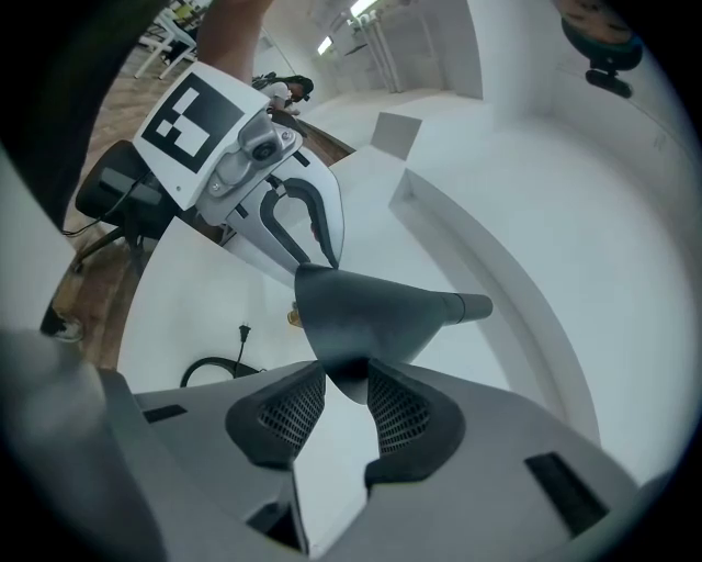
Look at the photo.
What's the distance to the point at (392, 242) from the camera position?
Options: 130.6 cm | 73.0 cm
73.0 cm
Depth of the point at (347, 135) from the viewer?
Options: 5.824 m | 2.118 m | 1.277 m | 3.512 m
1.277 m
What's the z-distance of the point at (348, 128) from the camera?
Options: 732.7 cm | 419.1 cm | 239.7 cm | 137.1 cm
137.1 cm
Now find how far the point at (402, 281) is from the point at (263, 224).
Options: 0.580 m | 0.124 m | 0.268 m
0.580 m
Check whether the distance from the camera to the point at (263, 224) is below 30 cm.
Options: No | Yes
Yes
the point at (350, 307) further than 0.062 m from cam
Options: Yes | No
Yes
